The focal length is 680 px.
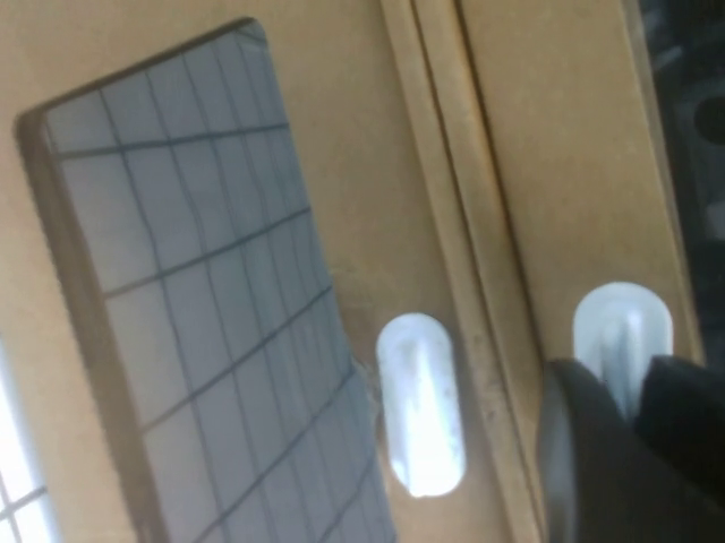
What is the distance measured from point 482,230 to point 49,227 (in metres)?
0.11

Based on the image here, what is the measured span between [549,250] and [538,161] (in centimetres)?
1.7

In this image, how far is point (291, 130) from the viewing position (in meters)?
0.15

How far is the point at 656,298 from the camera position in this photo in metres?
0.12

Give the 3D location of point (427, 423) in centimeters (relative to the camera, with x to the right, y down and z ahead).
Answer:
(1.5, 3.0, 14.0)

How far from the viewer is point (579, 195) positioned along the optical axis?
124 mm

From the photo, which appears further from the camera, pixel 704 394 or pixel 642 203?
pixel 642 203

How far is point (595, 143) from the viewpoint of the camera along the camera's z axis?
121 mm

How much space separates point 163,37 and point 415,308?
83 millimetres

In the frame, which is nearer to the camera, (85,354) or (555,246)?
(555,246)

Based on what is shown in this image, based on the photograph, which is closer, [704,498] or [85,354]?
[704,498]

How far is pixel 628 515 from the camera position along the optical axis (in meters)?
0.07

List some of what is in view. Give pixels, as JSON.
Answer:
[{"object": "window", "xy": [192, 295]}]

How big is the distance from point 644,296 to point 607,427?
1.56 inches

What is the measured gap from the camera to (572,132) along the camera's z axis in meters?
0.12

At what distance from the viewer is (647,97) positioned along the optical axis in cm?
11.8

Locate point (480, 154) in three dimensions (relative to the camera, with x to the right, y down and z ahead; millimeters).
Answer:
(24, -24, 129)

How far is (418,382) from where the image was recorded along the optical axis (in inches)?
5.48
